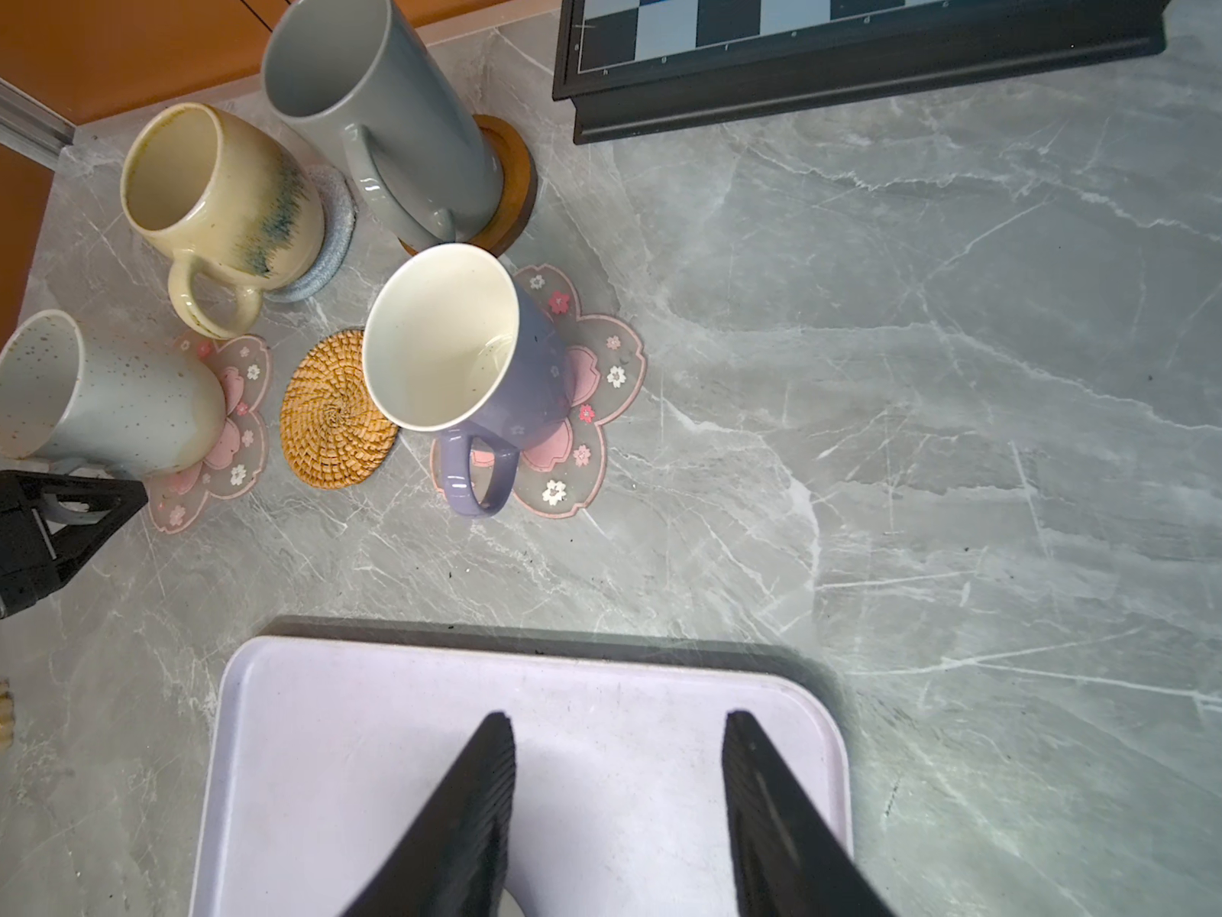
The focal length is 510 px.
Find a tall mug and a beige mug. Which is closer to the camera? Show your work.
Tall mug: pixel (377, 105), depth ~ 25.0 cm
Beige mug: pixel (219, 198), depth ~ 30.8 cm
Comparison: 25.0 < 30.8
Closer: tall mug
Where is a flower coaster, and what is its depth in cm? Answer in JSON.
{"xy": [600, 373], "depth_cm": 31.3}
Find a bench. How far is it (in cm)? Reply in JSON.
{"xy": [1013, 398], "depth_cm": 24.9}
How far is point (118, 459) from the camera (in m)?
0.338
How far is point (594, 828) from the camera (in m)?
0.267
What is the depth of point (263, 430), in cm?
38.5
